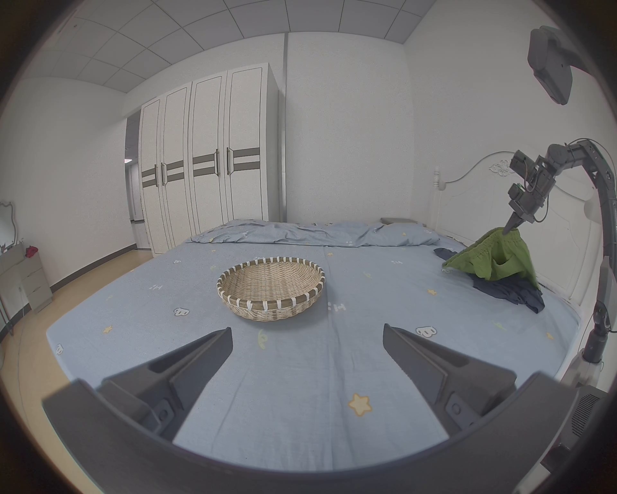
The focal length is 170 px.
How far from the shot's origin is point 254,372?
23.7 centimetres

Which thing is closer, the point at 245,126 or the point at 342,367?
the point at 342,367

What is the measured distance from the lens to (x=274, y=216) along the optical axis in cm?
166.1

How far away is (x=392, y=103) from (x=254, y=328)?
2.433 m

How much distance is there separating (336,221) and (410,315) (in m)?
1.627

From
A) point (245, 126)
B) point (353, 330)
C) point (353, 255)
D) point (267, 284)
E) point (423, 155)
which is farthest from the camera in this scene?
point (423, 155)

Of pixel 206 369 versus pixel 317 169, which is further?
pixel 317 169

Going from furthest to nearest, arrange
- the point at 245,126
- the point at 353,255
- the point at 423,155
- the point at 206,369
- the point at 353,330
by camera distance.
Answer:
1. the point at 423,155
2. the point at 245,126
3. the point at 353,255
4. the point at 353,330
5. the point at 206,369

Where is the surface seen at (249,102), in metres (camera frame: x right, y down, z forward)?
(-0.500, -1.228, 1.097)

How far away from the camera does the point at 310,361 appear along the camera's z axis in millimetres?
265

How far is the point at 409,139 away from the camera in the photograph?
158.9 centimetres

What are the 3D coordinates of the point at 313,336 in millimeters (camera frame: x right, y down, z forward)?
(10, 186, 323)

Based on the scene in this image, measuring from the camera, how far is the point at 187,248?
857mm

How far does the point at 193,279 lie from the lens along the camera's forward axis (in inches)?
20.93

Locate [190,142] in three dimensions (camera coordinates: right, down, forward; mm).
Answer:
(-1100, -973, 1196)

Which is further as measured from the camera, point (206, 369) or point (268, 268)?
point (268, 268)

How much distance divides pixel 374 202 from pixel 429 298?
1631 millimetres

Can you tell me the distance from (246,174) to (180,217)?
0.847 meters

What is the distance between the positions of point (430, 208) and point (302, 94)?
183.8cm

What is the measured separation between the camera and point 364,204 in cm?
185.9

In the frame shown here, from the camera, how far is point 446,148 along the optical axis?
1051mm

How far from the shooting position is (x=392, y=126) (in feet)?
5.090

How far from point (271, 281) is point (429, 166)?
183.5 centimetres
